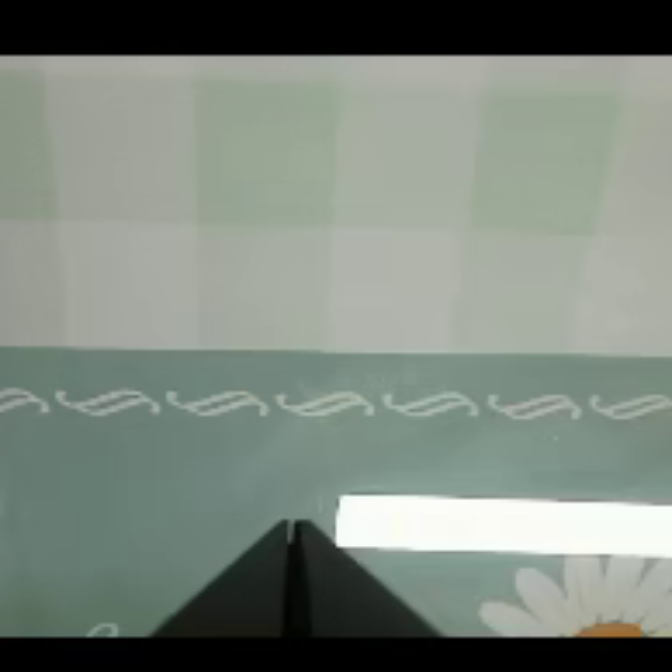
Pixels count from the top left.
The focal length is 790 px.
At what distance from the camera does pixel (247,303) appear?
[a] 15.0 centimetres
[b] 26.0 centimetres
[b]

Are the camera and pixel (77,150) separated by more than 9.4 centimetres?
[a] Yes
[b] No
[a]

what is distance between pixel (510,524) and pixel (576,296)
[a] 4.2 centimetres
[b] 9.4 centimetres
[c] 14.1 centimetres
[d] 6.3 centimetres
[b]

